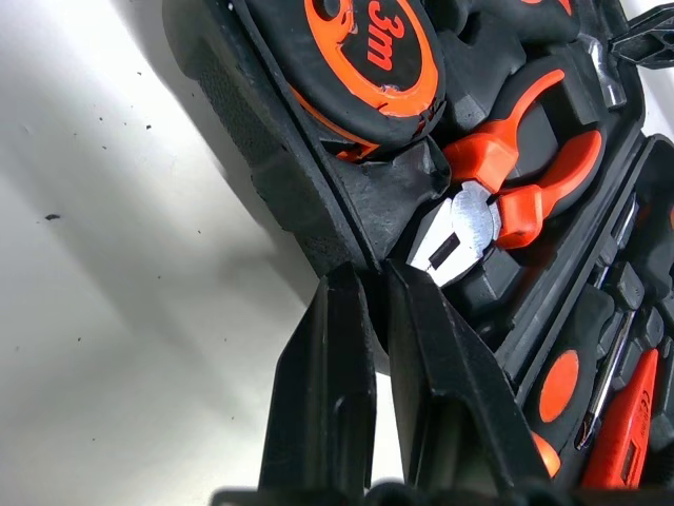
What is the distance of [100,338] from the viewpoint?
9.0 cm

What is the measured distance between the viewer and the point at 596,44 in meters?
0.20

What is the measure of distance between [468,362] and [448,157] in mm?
84

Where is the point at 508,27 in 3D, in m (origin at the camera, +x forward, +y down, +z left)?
(0.150, -0.083, -0.062)

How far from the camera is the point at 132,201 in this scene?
9.6 cm

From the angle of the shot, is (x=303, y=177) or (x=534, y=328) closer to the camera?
(x=303, y=177)

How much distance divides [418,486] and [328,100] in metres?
0.08

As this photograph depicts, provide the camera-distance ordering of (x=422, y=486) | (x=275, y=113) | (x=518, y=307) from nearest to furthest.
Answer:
(x=422, y=486) → (x=275, y=113) → (x=518, y=307)

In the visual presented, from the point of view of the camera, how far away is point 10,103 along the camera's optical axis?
8.5cm

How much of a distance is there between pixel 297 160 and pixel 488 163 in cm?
6.8

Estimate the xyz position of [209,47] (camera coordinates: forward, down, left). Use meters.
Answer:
(0.088, -0.044, 0.027)

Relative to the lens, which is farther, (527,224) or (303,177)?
(527,224)

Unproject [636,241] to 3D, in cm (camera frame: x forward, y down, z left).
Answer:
(19.3, -0.6, -14.0)

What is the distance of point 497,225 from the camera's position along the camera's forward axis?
132 mm

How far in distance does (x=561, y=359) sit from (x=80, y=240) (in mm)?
146

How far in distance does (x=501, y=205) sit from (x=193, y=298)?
0.10 metres

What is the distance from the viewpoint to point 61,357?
85mm

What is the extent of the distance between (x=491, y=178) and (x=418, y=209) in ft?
0.10

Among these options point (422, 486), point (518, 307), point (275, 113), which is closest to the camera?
point (422, 486)

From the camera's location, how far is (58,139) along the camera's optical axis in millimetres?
89

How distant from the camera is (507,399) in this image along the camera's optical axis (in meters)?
0.06

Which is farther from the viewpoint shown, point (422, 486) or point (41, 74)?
point (41, 74)

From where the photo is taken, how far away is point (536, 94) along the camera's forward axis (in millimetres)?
153
